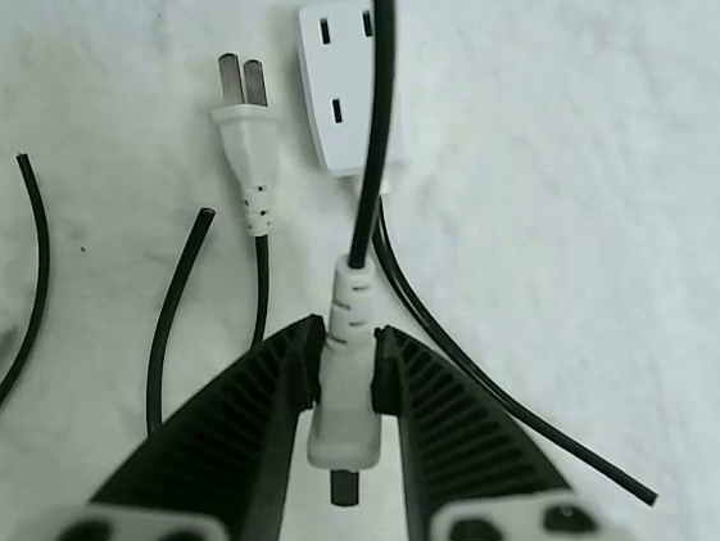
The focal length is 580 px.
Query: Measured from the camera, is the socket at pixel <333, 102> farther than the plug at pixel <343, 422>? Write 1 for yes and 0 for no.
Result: 1
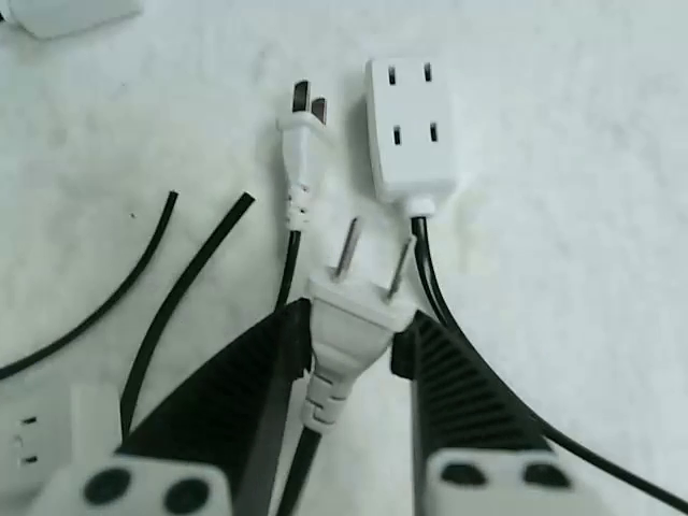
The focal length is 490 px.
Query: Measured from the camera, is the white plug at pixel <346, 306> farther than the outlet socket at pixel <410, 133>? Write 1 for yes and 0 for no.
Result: 0
